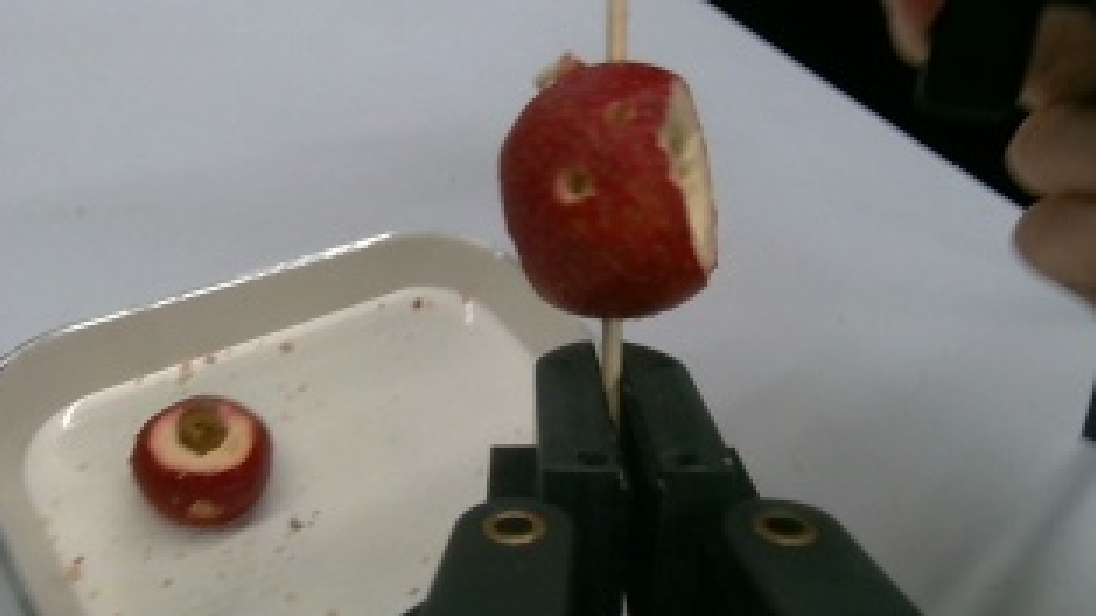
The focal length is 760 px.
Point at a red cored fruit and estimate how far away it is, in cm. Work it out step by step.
Location: (607, 190)
Endpoints: (607, 61), (607, 316)
Size in pixels = 316 - 61 = 255 px
True size ~ 2.5 cm
Distance from the camera = focal length * true size / size in pixels = 760 * 2.5 / 255 = 7.5 cm
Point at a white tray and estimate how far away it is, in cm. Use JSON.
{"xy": [362, 400], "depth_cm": 20.7}
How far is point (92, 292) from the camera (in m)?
0.213
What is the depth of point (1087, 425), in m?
0.135
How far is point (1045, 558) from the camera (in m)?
0.235
